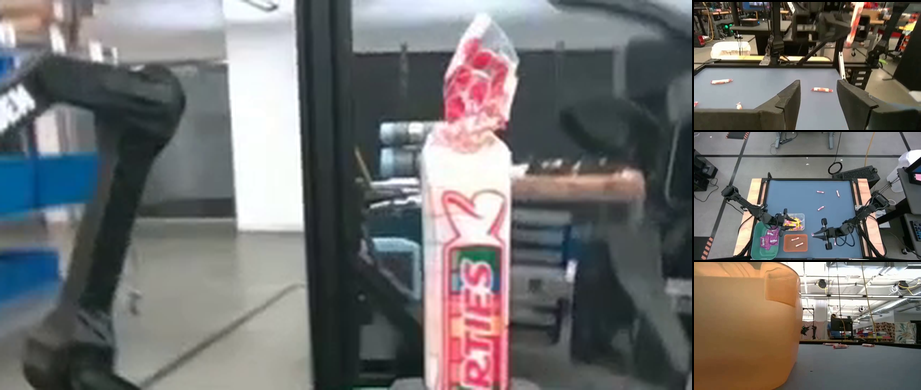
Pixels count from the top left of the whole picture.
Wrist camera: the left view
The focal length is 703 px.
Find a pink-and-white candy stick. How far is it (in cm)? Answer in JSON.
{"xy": [474, 263], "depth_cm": 9.9}
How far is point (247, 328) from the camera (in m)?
4.043
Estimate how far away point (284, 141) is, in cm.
519.4
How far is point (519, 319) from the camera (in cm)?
30.7
